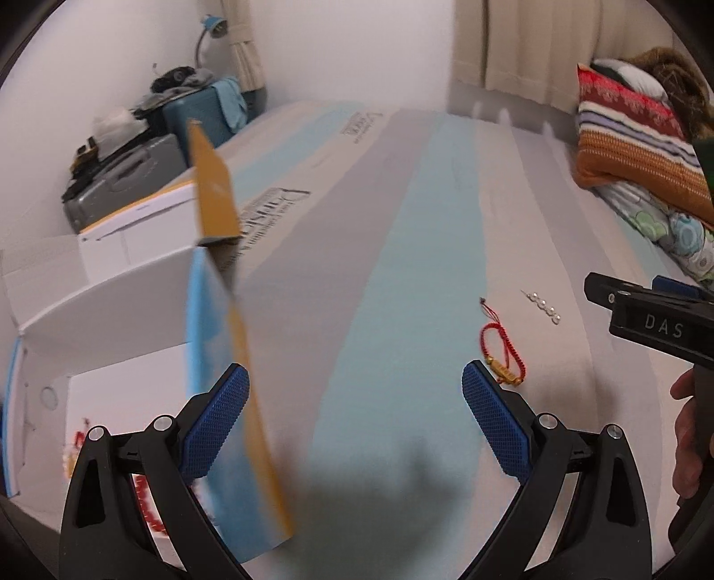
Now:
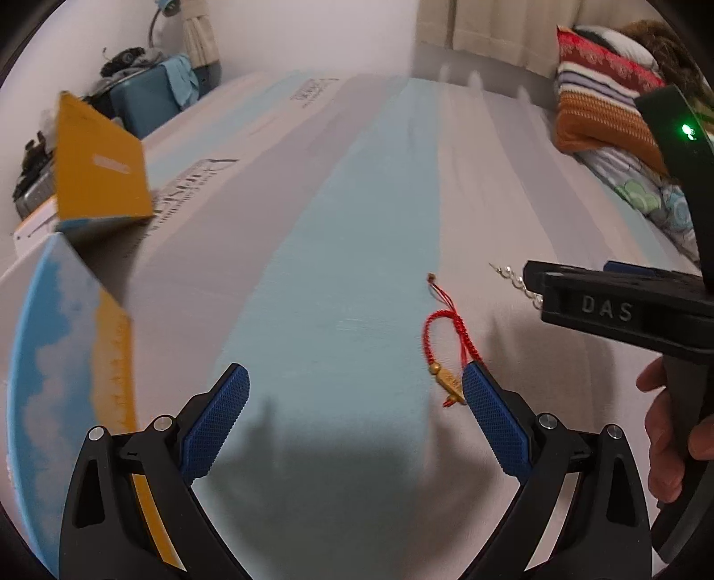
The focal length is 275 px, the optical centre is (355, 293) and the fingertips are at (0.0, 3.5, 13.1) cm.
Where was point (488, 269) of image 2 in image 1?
[521, 295]
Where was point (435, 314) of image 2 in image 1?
[487, 325]
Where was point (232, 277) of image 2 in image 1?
[336, 295]
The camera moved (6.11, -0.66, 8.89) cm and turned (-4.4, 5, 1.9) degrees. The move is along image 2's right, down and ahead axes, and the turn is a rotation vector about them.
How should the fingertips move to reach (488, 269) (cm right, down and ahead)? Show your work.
Match in image 1: (521, 295)
Lens distortion: too large to triangulate
Depth by eye ≈ 24.0 cm
Right of the camera ≈ 12.7 cm
Down from the camera ≈ -2.3 cm
From the fingertips = (right, down, depth) - fingertips = (12.7, -2.3, 24.0) - (0.0, 3.5, 13.1) = (12.7, -5.8, 10.9) cm
Between the fingers? no
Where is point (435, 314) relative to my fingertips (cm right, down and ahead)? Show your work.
Match in image 1: (487, 325)
Lens distortion: too large to triangulate
Depth by eye ≈ 20.1 cm
Right of the camera ≈ 6.1 cm
Down from the camera ≈ 1.6 cm
From the fingertips = (right, down, depth) - fingertips = (6.1, 1.6, 20.1) - (0.0, 3.5, 13.1) = (6.1, -1.9, 7.0) cm
Between the fingers? no
